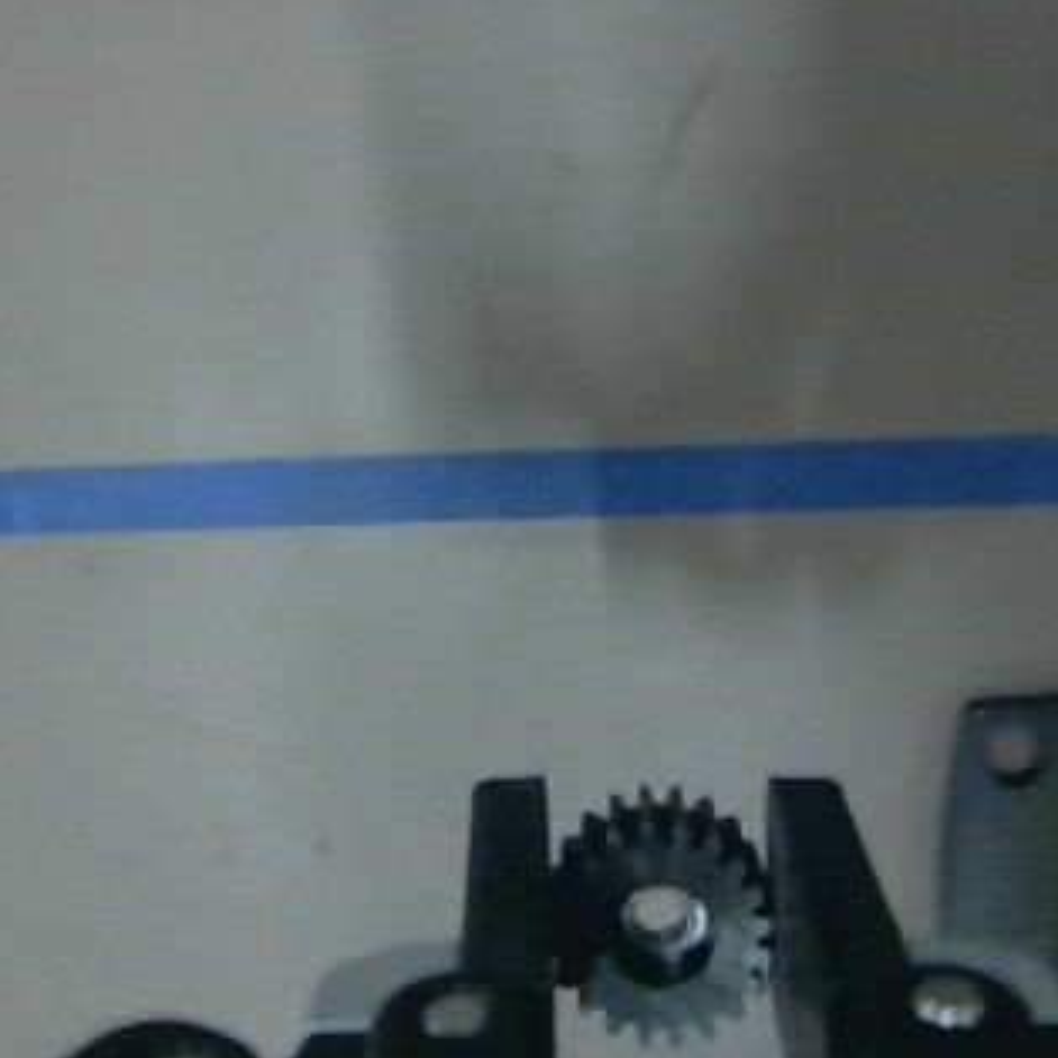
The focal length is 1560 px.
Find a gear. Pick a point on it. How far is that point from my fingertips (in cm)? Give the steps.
Where the fingertips would meet: at (655, 876), depth ≈ 16.0 cm
Gear: at (665, 908), depth ≈ 14.5 cm
Ahead = object depth − fingertip depth = 14.5 − 16.0 = -1.5 cm
Right of the fingertips ≈ 0.0 cm
Down from the fingertips ≈ -0.3 cm
Distance = √(ahead² + right² + down²) = √((-1.5)² + 0.0² + (-0.3)²) = 1.5 cm
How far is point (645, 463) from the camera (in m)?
0.212
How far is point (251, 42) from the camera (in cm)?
20.8
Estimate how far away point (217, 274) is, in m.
0.215
